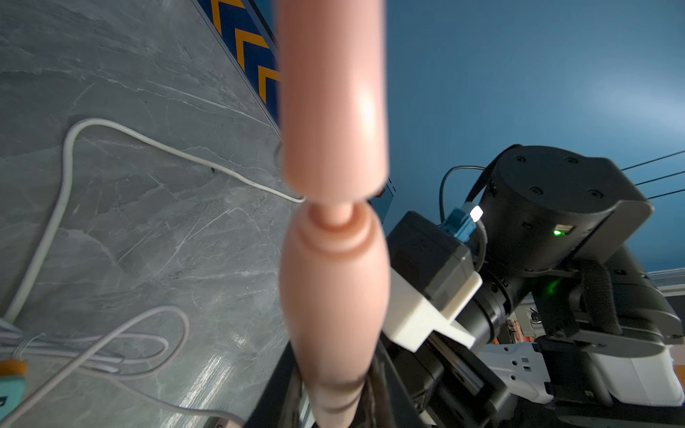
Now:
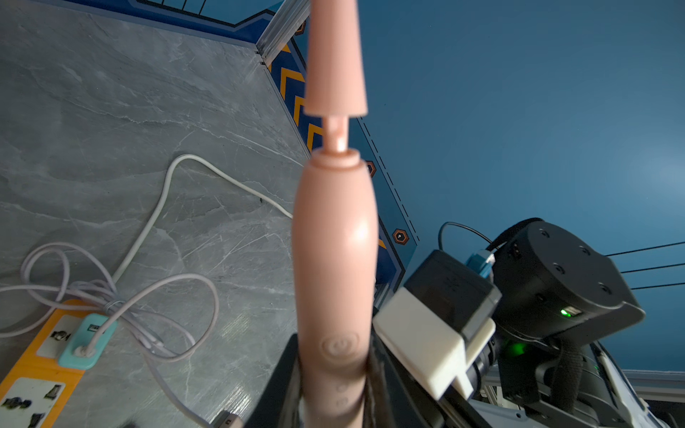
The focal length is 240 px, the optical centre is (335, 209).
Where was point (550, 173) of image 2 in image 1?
[531, 104]
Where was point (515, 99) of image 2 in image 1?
[500, 18]
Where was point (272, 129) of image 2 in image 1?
[211, 75]
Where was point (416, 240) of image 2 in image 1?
[392, 191]
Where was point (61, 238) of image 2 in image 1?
out of view
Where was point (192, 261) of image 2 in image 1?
[132, 263]
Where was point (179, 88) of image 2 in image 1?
[53, 16]
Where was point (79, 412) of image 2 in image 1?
out of view
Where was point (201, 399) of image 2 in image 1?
[181, 415]
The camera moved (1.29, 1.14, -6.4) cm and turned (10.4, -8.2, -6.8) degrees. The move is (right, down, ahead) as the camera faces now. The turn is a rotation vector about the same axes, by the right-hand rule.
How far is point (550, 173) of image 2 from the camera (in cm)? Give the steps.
Same point in image 1: (531, 104)
Lens distortion: small
Corrected for the turn = (531, 104) rotated by (-10.4, 8.2, 6.8) degrees = (592, 169)
Shift in x = 592 - 550 = 42 px
Pixels from centre = 592 - 335 = 257 px
Depth = (focal length * move right - pixels from centre * move ahead) / shift = (240 * 1.29 - 257 * (-6.4)) / 42 = (309.6 - (-1644.8)) / 42 = 1954.4 / 42 = 46.5 cm
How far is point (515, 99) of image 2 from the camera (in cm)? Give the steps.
Same point in image 1: (500, 18)
Lens distortion: small, but non-square pixels can throw off triangulation
Depth: about 45.1 cm
